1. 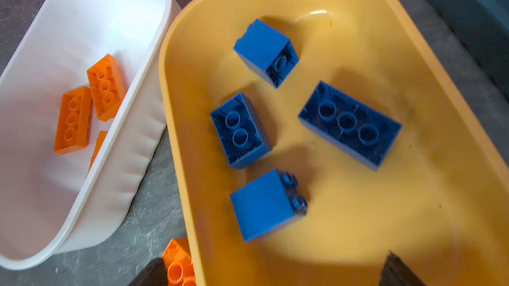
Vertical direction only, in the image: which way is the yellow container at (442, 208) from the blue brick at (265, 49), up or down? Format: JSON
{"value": "down"}
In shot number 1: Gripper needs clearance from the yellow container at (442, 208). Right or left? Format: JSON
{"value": "left"}
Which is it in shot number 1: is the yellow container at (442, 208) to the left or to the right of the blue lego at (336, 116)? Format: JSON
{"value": "right"}
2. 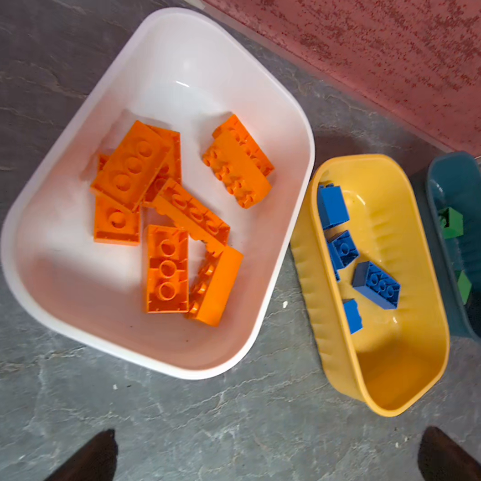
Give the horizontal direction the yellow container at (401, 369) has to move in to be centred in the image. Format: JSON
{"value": "left"}
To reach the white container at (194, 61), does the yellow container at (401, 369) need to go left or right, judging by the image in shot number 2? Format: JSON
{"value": "left"}
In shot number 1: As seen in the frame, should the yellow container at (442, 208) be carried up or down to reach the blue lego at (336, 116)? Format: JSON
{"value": "up"}
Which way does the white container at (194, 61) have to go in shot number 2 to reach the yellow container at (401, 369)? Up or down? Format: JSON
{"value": "down"}
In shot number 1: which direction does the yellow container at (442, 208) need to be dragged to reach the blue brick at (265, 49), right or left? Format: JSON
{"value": "left"}
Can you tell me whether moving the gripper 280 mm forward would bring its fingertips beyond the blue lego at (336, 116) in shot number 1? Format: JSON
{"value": true}
